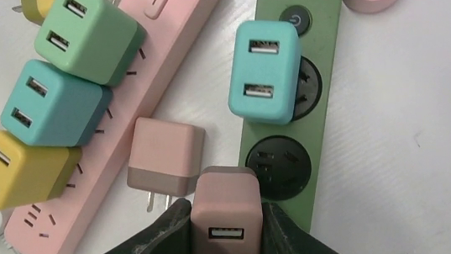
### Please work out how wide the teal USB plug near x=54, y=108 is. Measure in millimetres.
48 mm

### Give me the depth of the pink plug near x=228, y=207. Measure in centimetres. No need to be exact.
11 cm

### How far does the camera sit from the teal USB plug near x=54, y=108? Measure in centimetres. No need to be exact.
16 cm

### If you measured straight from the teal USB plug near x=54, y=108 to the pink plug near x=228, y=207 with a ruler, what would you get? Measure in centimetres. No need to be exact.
11 cm

